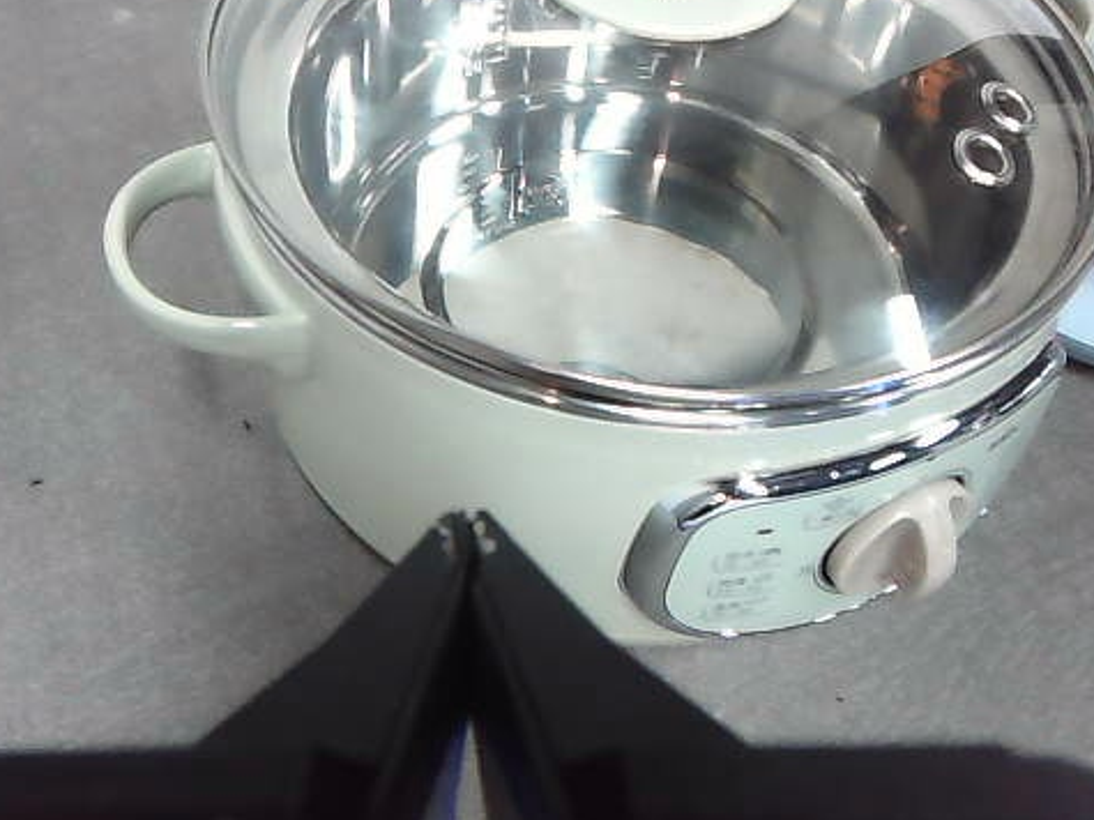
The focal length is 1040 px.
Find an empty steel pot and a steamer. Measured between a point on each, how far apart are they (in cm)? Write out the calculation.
Empty steel pot: at (609, 277), depth ≈ 37.3 cm
Steamer: at (475, 450), depth ≈ 24.5 cm
Gap in the image plane ≈ 6.8 cm
Depth gap = 37.3 - 24.5 = 12.8 cm
Total distance = √(gap in the image plane² + depth gap²) = √(6.8² + 12.8²) = 14.5 cm
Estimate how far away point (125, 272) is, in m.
0.26
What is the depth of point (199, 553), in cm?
34.8
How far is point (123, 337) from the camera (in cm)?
40.2
